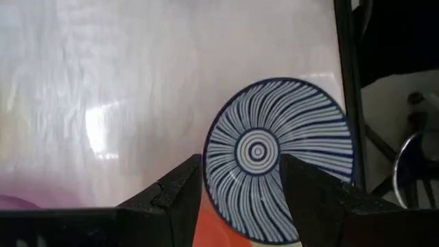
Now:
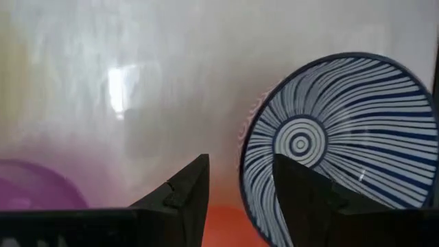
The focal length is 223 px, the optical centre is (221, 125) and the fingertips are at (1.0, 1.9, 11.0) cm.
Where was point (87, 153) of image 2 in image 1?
[59, 184]
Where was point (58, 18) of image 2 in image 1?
[30, 69]
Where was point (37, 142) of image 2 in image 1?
[11, 180]
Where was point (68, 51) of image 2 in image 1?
[39, 96]
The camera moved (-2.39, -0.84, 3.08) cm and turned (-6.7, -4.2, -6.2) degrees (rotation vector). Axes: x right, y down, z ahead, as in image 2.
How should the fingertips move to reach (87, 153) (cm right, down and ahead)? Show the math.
In image 1: (59, 184)
Lens distortion: small
Without the rotation = (59, 184) rotated by (6.7, 4.2, 6.2) degrees = (82, 139)
Parallax in y = 139 - 153 = -14 px
Pixels from centre = 139 - 125 = 14 px
Depth = (focal length × move down - pixels from centre × move ahead) / parallax = (223 × (-0.84) - 14 × 3.08) / (-14) = (-187.32 - 43.12) / (-14) = -230.44 / (-14) = 16.5 cm
Right of the camera ≈ -10.1 cm
Down from the camera ≈ 2.0 cm
From the fingertips = (right, down, depth) - fingertips = (-10.1, 2.0, 16.5) - (1.0, 1.9, 11.0) = (-11.1, 0.1, 5.5) cm
Would closing now pinch that exact spot? no
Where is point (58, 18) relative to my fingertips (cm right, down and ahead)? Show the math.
In image 1: (30, 69)
Lens distortion: small
Without the rotation = (30, 69) rotated by (6.7, 4.2, 6.2) degrees = (58, 25)
Parallax in y = 25 - 18 = 7 px, too small to triangulate
Estimated depth ≈ 14.5 cm
Right of the camera ≈ -10.8 cm
Down from the camera ≈ -7.1 cm
From the fingertips = (right, down, depth) - fingertips = (-10.8, -7.1, 14.5) - (1.0, 1.9, 11.0) = (-11.8, -9.0, 3.5) cm
Would closing now pinch that exact spot? no
